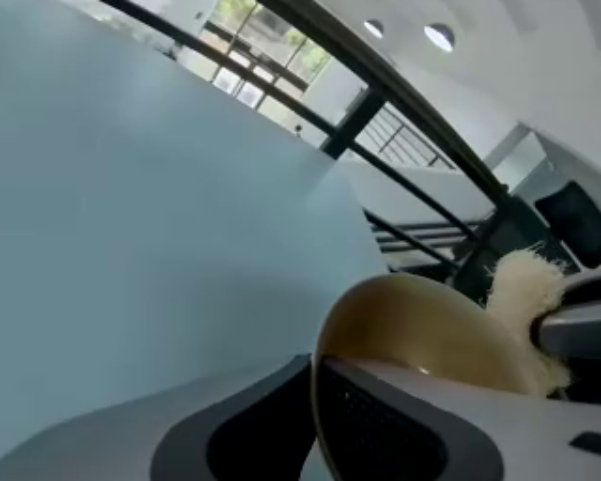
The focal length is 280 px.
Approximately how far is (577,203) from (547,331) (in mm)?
1041

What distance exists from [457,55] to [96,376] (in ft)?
21.117

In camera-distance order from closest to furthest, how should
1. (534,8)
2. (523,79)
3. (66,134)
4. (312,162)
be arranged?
(66,134) → (312,162) → (534,8) → (523,79)

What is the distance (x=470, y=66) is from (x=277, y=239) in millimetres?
5849

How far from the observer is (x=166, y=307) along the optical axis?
184mm

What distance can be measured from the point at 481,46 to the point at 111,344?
6.203 m

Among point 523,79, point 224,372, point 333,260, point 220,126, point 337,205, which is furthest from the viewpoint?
point 523,79

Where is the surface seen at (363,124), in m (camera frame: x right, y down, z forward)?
(0.182, -0.334, 0.766)

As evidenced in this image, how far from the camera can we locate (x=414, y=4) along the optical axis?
4401mm

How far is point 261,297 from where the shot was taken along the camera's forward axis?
0.245m

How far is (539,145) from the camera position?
384.8 cm

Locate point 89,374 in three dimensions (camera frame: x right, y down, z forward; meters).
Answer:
(-0.112, 0.073, 0.126)

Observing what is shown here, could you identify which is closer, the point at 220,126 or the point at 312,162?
the point at 220,126

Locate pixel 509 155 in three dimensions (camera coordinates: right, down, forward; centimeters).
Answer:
(358.4, -141.0, 401.2)

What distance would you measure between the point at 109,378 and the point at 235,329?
0.093 meters

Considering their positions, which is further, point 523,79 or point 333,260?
point 523,79

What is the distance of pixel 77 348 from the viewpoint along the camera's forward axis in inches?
5.12

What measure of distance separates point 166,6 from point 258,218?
26.437ft

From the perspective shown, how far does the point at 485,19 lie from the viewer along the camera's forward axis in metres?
3.438

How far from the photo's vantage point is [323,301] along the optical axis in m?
0.292

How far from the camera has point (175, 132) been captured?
0.336 m

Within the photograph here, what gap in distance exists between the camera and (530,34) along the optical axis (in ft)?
9.885

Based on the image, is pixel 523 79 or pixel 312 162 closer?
pixel 312 162
